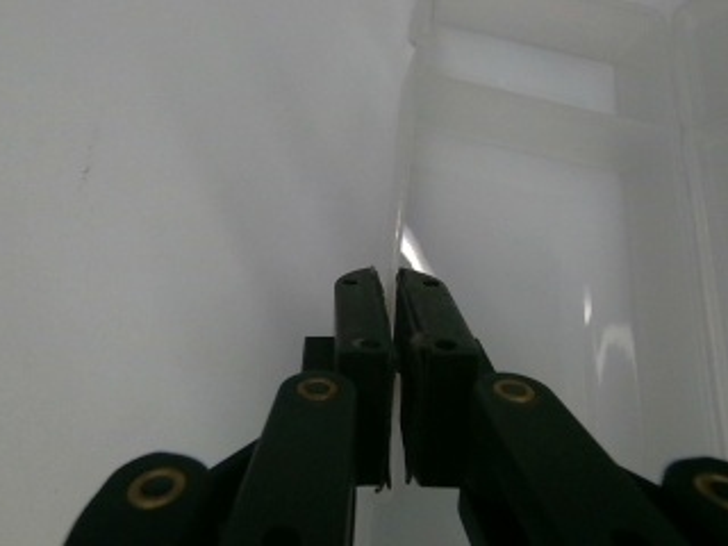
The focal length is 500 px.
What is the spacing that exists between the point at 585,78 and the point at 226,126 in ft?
0.33

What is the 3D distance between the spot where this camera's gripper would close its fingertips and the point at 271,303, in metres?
0.03

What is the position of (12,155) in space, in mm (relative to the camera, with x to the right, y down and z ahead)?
(-91, -30, 122)

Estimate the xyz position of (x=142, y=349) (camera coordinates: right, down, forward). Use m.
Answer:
(-0.052, 0.018, 0.114)

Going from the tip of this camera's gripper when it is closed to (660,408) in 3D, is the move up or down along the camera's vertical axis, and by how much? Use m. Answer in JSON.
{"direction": "down", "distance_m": 0.020}

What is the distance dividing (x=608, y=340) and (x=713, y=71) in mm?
83

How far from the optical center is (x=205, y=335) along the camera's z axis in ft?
0.39

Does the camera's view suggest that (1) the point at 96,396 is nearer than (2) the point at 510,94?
Yes

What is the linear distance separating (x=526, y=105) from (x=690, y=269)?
0.05 m

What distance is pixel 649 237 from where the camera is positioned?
0.11 metres

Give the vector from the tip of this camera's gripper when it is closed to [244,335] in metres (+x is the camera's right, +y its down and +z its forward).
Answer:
(-0.031, 0.009, 0.006)

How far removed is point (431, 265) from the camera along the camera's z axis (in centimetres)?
10.4

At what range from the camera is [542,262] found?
0.11m

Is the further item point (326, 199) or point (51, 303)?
point (326, 199)

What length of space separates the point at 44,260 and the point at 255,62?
8.0cm

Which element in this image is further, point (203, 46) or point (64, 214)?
point (203, 46)

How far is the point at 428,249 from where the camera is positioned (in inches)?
4.19

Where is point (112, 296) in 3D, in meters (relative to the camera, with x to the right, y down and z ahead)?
(-0.061, 0.006, 0.116)

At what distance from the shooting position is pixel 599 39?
0.14m

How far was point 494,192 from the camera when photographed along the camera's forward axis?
0.375 ft

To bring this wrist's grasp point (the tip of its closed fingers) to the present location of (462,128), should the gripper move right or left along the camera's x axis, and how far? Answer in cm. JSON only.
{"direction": "right", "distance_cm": 2.2}

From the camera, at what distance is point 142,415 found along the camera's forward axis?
4.31 inches

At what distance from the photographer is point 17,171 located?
12.1 cm

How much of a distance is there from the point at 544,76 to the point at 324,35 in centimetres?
6.6

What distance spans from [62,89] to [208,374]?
89mm
